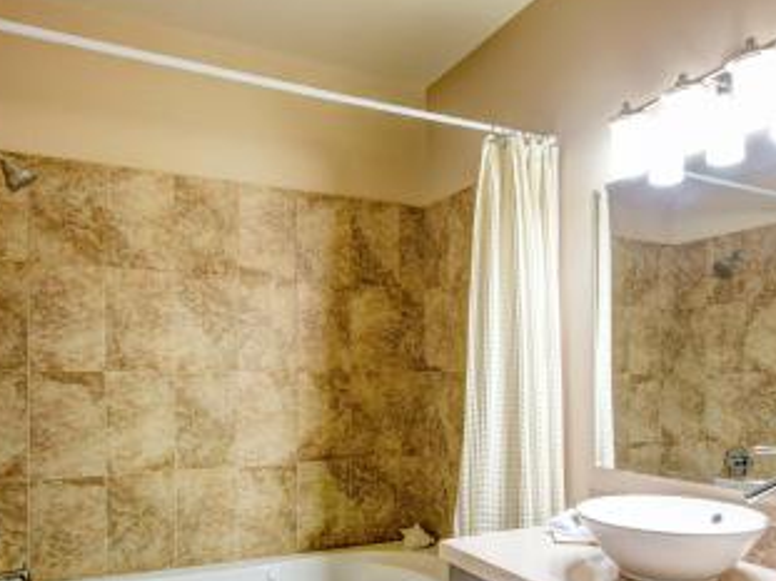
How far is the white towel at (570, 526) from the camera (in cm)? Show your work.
Endpoints: (546, 529), (590, 529)
Real size: about 11.8 cm
Size in pixels = 590 - 546 = 44 px
Focal length: about 630 px
Distance from the camera = focal length * real size / size in pixels = 630 * 11.8 / 44 = 169.0 cm
